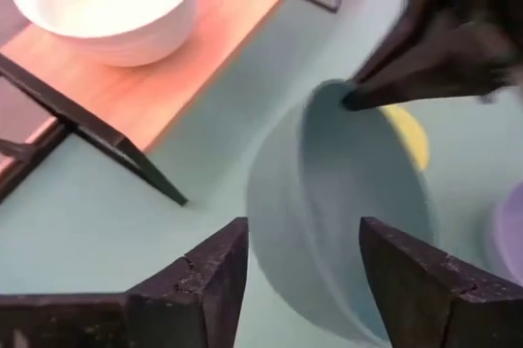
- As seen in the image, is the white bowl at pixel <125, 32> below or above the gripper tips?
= above
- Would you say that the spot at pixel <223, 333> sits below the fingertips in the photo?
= yes
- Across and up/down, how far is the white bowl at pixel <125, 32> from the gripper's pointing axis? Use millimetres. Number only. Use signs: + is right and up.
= -119, 77
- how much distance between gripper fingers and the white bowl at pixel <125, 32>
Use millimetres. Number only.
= 206
